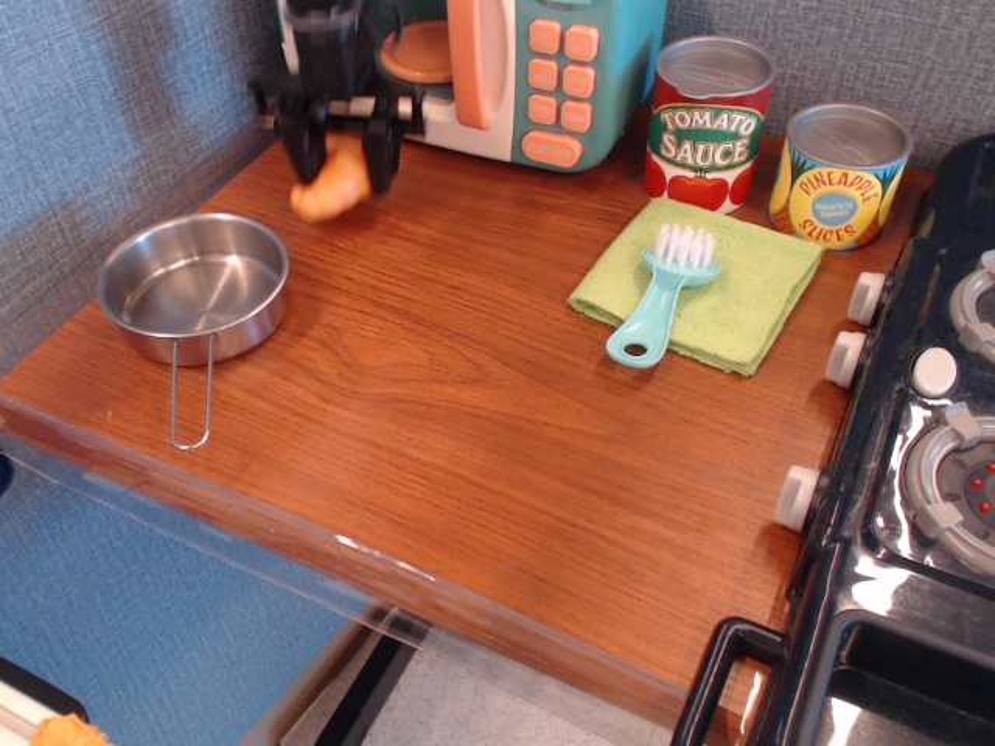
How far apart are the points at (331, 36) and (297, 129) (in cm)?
6.3
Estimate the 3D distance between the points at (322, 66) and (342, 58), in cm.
1.3
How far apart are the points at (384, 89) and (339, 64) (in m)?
0.03
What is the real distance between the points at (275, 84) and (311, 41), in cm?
4.1
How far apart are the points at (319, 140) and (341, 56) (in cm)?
7.9
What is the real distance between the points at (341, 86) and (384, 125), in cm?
3.1
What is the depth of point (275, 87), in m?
0.52
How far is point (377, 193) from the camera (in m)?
0.56
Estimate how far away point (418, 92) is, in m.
0.52
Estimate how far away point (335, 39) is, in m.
0.49
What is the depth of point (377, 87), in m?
0.52
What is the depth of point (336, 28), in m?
0.48
